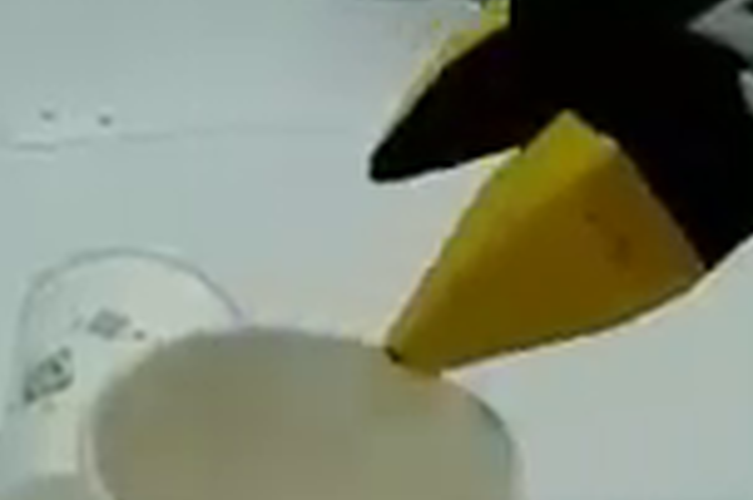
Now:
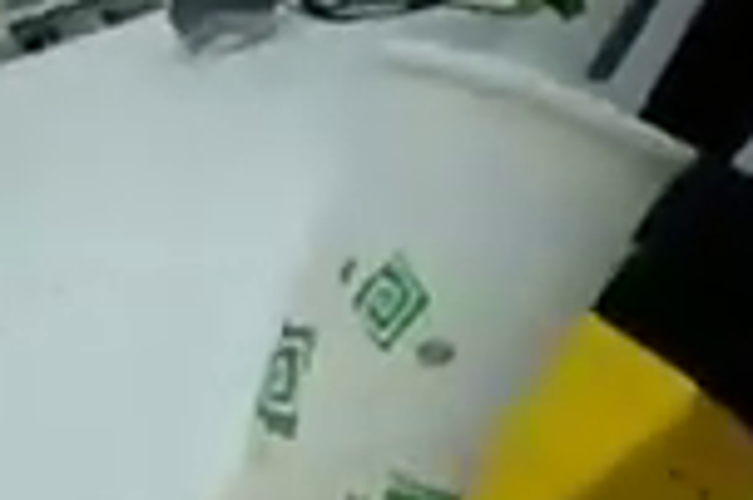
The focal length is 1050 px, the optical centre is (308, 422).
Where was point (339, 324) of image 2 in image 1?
moved
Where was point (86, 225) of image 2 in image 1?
[194, 86]
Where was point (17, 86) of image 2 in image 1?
out of view
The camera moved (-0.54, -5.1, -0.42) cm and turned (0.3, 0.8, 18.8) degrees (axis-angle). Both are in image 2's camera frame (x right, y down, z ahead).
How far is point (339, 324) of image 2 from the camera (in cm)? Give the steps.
Match in image 1: it moved, so can't triangulate
Depth ~ 14.0 cm
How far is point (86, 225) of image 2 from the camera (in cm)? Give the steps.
Match in image 1: (194, 86)
Lens distortion: too large to triangulate
Depth ~ 65.7 cm
